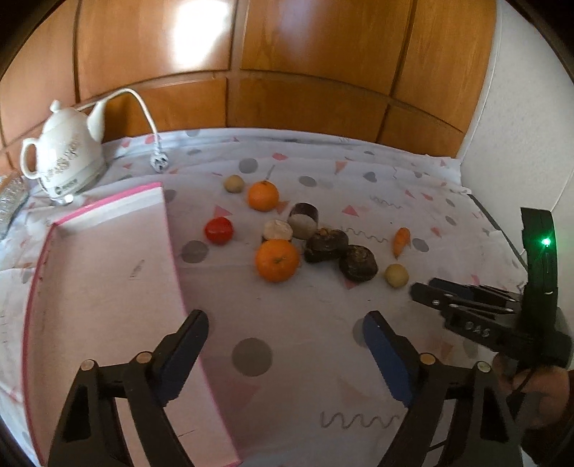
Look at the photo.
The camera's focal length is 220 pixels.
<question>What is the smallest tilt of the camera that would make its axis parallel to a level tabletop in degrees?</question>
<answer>42°</answer>
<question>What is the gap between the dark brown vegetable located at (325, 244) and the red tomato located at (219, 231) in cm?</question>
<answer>7.5 centimetres</answer>
